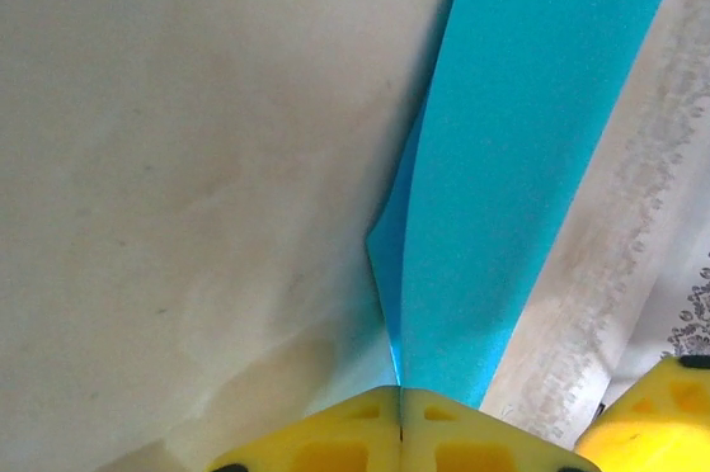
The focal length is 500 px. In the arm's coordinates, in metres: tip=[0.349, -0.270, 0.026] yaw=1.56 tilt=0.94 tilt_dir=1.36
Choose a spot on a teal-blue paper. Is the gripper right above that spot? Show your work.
Teal-blue paper: at (554, 5)
Spot straight below the gripper: (362, 387)
Gap right in the image ≈ 0.057 m
Gap up in the image ≈ 0.063 m
Image right, in the arm's axes = (cos(yaw), sin(yaw)) = (cos(1.56), sin(1.56)) = (0.011, 1.000)
Image up, in the arm's axes = (-sin(yaw), cos(yaw)) = (-1.000, 0.011)
Move = gap right · image right + gap up · image up = 0.057 · (0.011, 1.000) + 0.063 · (-1.000, 0.011) = (-0.062, 0.058) m
Goal = tip + move = (0.349, -0.270) + (-0.062, 0.058) = (0.287, -0.212) m
Length of the move = √((-0.062)² + 0.058²) = 0.085 m
Lined up (within 0.02 m)? 0.085 ≥ 0.02, so no
